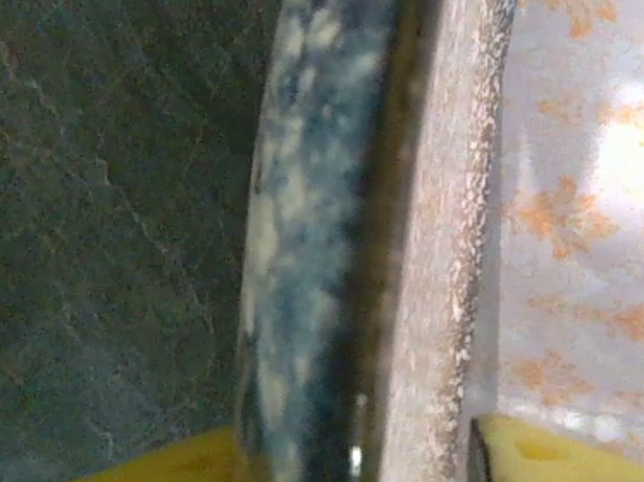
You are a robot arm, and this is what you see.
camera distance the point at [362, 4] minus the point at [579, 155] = -0.288 metres.
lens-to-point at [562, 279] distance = 0.405 metres.
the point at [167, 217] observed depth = 0.128 metres.
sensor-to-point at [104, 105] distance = 0.108 metres.
